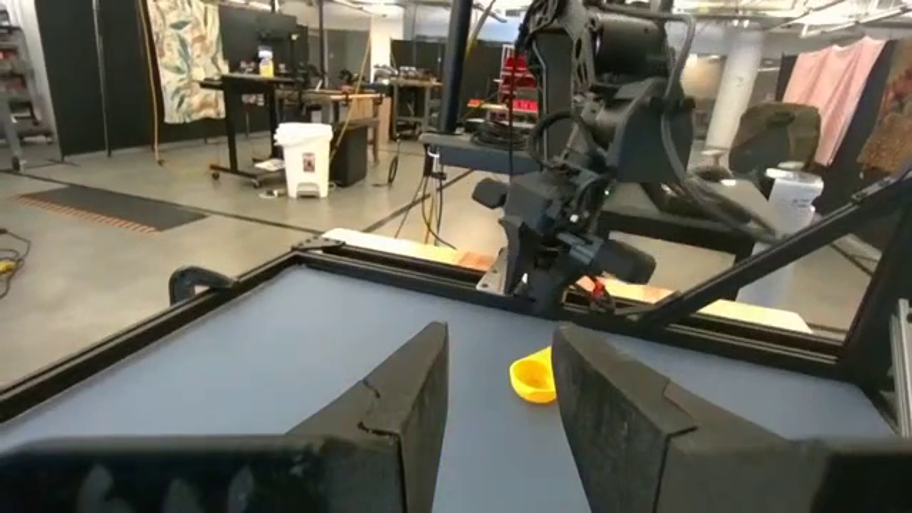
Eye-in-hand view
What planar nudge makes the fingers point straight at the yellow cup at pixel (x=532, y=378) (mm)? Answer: 60 millimeters to the right and 210 millimeters down in the gripper frame.
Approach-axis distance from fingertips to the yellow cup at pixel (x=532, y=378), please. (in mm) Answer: Estimated 294 millimeters.
